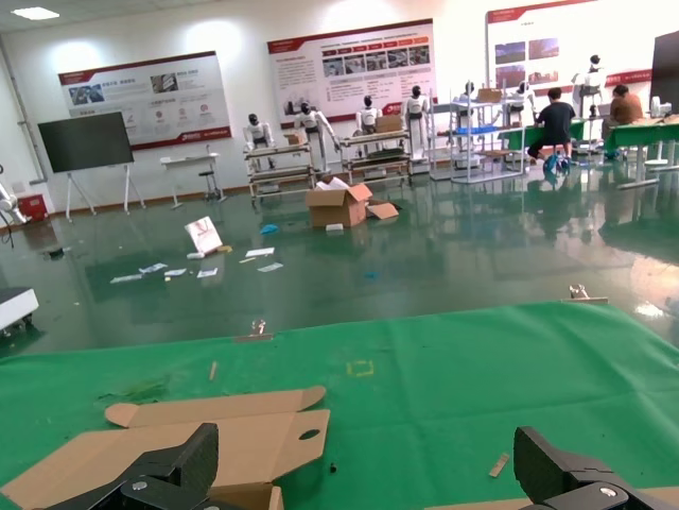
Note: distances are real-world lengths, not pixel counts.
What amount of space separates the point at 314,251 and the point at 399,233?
0.888 metres

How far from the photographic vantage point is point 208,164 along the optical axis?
23.314 ft

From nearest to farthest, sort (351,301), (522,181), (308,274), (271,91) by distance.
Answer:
(351,301)
(308,274)
(522,181)
(271,91)

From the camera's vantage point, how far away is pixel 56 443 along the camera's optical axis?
0.540m

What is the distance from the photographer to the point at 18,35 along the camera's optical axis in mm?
6141

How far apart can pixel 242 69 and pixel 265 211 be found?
274.5 centimetres

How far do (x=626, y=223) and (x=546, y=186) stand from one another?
194.9 cm

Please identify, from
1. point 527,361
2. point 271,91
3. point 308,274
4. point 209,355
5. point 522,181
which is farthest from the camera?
point 271,91

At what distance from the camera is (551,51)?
634.3 centimetres

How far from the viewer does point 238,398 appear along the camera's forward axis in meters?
0.585

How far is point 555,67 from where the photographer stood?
641.1 centimetres

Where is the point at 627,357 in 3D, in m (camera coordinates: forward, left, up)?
(0.560, -0.389, -0.136)

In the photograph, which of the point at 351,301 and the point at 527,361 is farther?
the point at 351,301

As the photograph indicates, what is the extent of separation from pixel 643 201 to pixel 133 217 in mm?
6757

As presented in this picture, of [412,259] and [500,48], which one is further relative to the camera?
[500,48]

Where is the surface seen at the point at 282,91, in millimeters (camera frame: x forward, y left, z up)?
(6970, 993, 2785)

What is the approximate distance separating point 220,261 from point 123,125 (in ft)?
14.146

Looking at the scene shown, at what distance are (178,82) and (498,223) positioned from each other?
17.943ft

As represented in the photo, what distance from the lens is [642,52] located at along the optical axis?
6.307m

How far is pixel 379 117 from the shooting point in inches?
271.12

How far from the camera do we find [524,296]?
2.596 meters

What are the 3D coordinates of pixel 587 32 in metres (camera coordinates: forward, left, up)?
(6.246, -3.731, 3.422)
